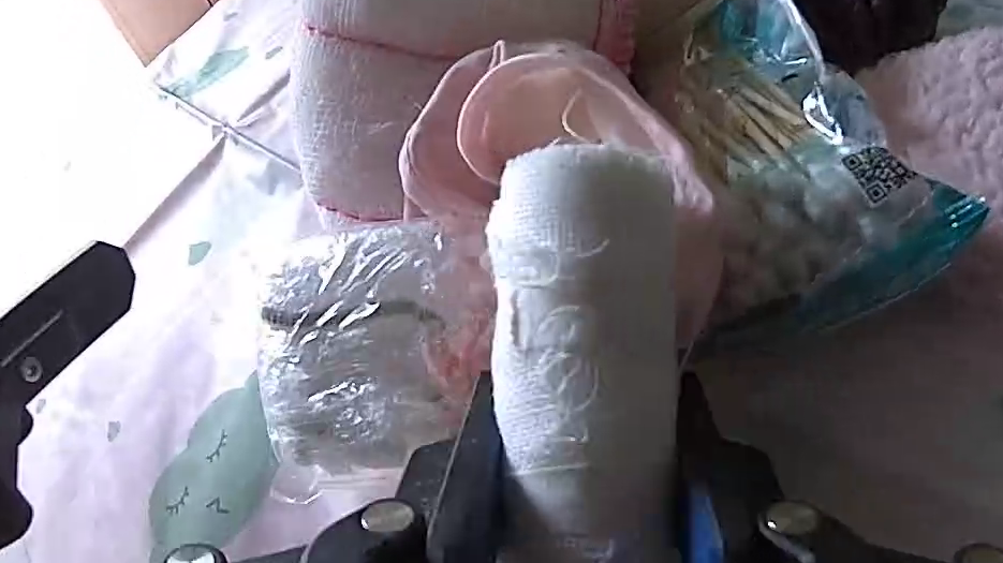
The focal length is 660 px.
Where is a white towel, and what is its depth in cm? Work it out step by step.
Position in the image: (584, 222)
Endpoints: (494, 398), (675, 395)
Size in pixels = √((675 − 494)² + (398 − 395)²) = 181 px
True size ≈ 2.8 cm
Depth = focal length × true size / size in pixels = 660 × 2.8 / 181 = 10.2 cm
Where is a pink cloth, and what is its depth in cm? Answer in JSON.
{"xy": [506, 101], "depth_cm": 13.6}
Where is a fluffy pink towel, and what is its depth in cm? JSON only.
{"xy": [983, 110], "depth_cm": 12.7}
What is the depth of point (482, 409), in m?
0.107
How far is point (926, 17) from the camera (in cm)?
15.2
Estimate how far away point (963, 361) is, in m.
0.123
